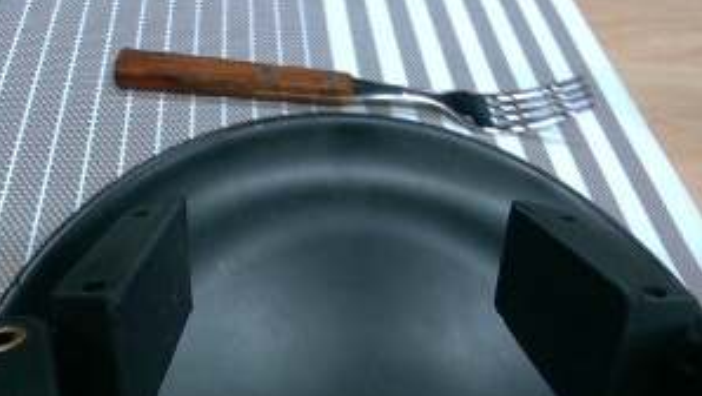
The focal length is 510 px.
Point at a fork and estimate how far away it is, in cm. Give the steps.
Pixel: (526, 109)
Endpoints: (113, 78), (591, 107)
Span in the image = √((591 - 113)² + (107 - 78)²) = 479 px
True span ≈ 21.7 cm
Distance = focal length × true span / span in the image = 510 × 21.7 / 479 = 23.1 cm
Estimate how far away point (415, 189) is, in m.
0.186
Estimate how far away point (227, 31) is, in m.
0.240
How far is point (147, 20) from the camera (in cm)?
23.7
